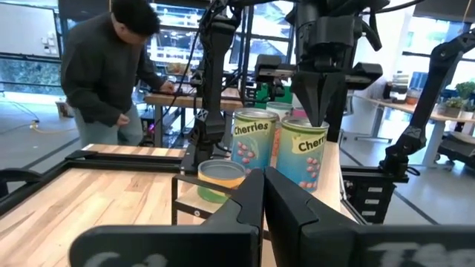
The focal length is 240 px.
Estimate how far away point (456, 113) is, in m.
3.025
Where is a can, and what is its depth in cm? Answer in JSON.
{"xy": [302, 137], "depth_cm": 32.1}
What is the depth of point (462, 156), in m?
3.015
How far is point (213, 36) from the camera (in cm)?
57.0
